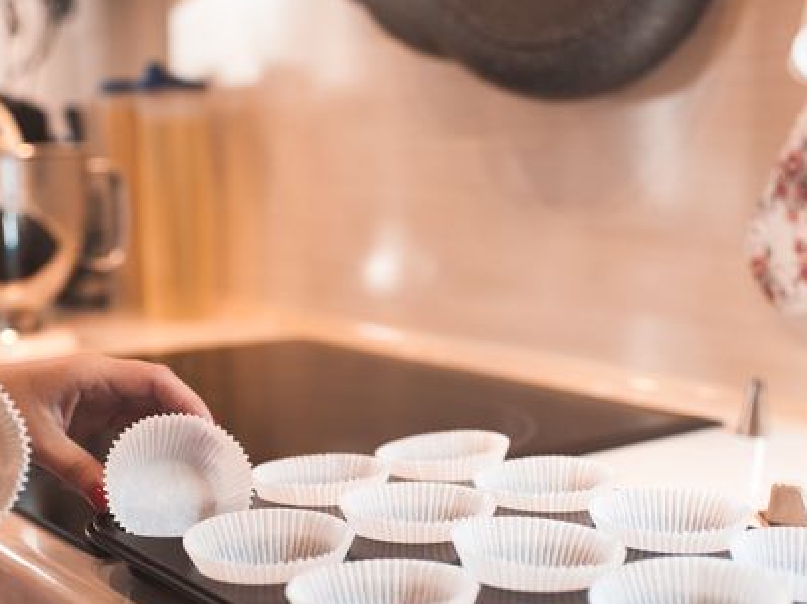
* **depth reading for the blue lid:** 1.81 metres
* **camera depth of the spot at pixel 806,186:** 1.15 metres
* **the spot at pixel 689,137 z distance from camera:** 1.29 metres
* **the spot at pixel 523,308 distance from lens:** 1.47 metres
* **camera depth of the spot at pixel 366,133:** 1.63 metres
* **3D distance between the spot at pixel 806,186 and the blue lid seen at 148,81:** 0.84 metres
